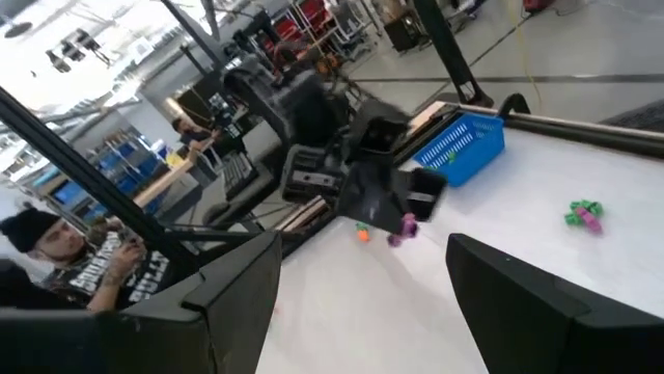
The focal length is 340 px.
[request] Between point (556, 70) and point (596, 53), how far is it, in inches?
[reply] 8.6 inches.
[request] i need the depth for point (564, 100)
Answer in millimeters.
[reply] 1933 millimeters.
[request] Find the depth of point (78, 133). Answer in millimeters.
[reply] 3517 millimeters.
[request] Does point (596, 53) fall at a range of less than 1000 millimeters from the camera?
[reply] No.
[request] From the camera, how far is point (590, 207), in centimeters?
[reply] 42.6 centimeters.
